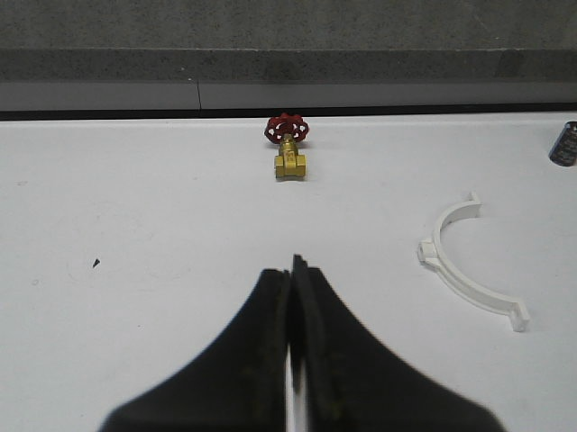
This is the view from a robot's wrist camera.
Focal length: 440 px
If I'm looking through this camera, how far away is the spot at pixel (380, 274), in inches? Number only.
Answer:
16.1
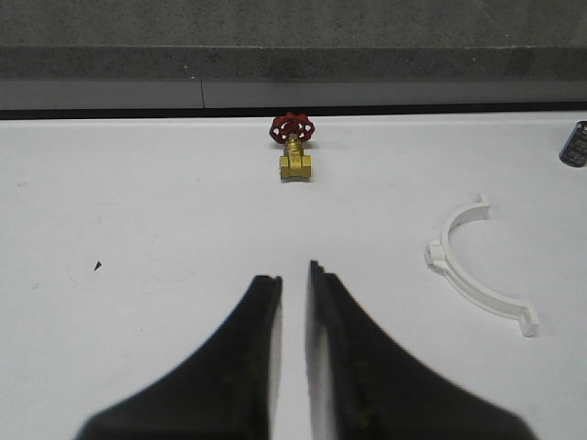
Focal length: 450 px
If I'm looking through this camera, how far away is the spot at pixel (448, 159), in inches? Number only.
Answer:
20.7
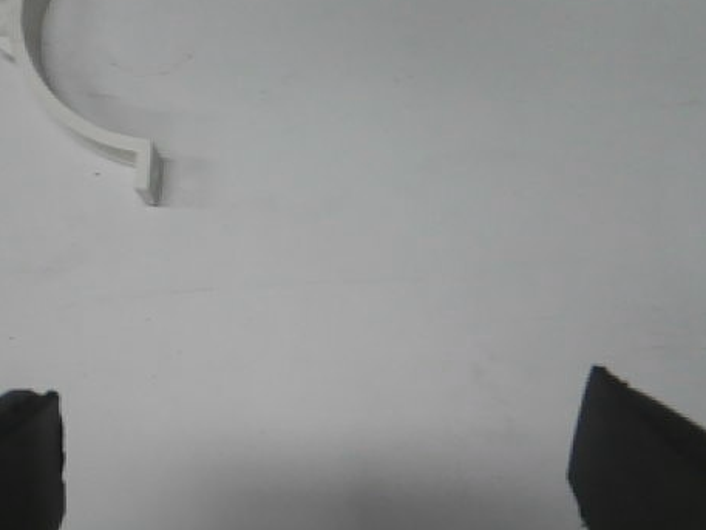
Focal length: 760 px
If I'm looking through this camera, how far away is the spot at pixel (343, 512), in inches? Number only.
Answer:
11.0
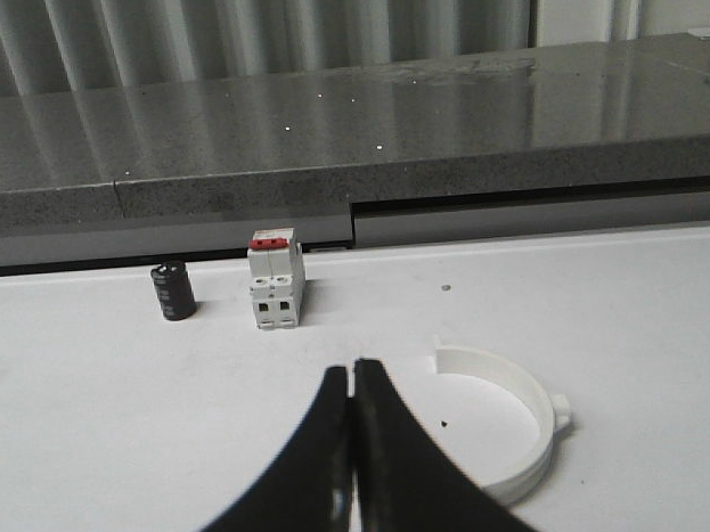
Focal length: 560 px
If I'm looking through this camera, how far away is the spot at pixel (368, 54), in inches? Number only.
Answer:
39.3
